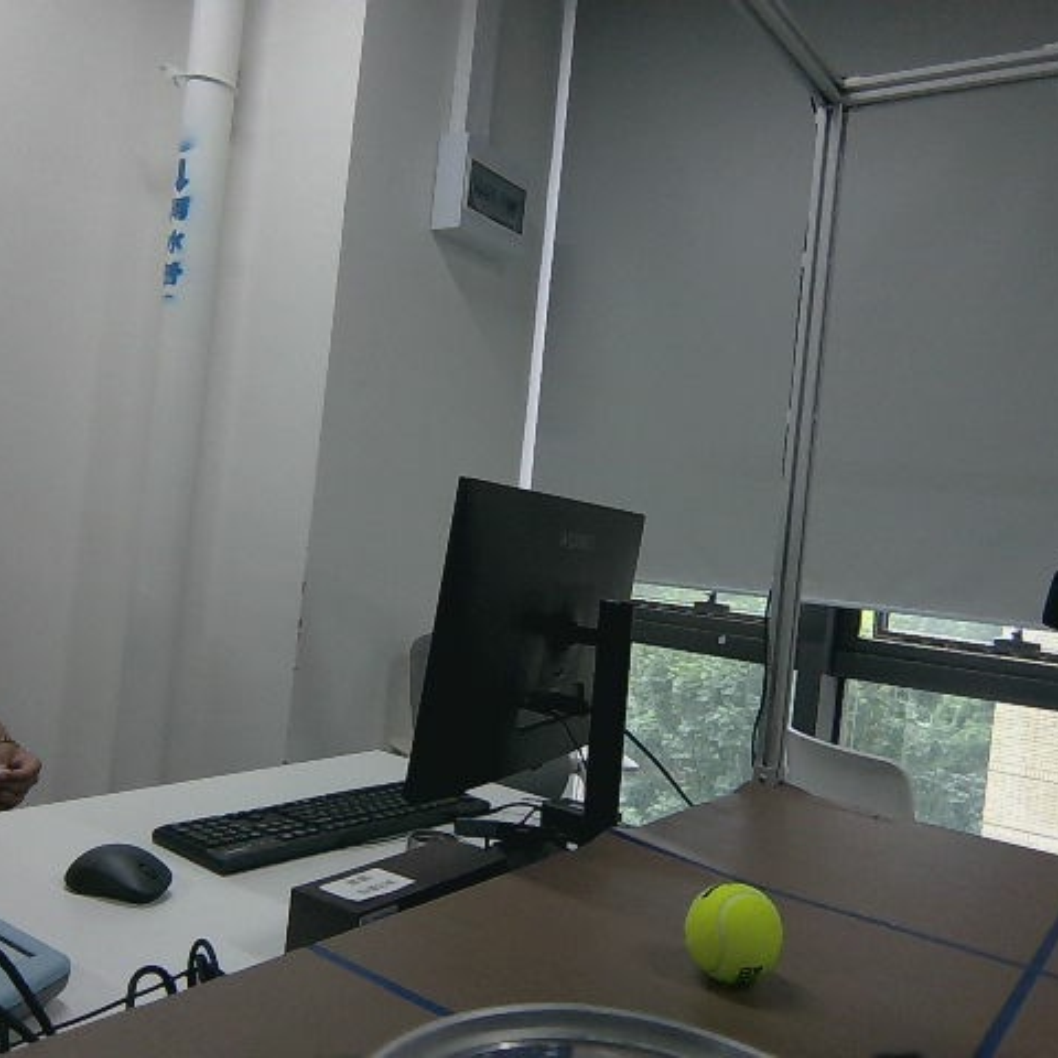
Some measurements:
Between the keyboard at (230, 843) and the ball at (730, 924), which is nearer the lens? the ball
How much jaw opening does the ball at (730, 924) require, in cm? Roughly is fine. 7 centimetres
